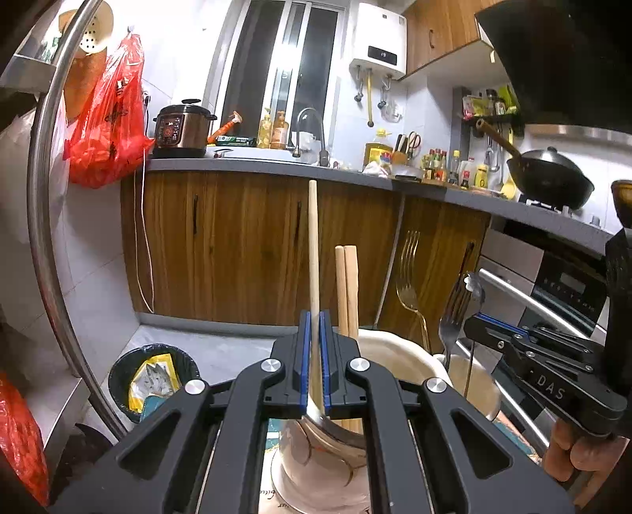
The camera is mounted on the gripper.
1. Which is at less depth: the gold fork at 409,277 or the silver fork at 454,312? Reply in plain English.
Looking at the gold fork at 409,277 and the silver fork at 454,312, the camera sits closer to the silver fork.
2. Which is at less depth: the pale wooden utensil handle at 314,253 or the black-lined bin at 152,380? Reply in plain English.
Looking at the pale wooden utensil handle at 314,253 and the black-lined bin at 152,380, the camera sits closer to the pale wooden utensil handle.
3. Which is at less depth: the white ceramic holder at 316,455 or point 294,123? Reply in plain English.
Looking at the white ceramic holder at 316,455 and point 294,123, the camera sits closer to the white ceramic holder at 316,455.
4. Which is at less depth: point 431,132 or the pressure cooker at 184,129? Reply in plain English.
Looking at point 431,132 and the pressure cooker at 184,129, the camera sits closer to the pressure cooker at 184,129.
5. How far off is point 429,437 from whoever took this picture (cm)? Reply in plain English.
In camera coordinates, point 429,437 has a depth of 5.2 centimeters.
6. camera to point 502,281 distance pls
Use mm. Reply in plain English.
From the lens, point 502,281 is about 432 millimeters away.
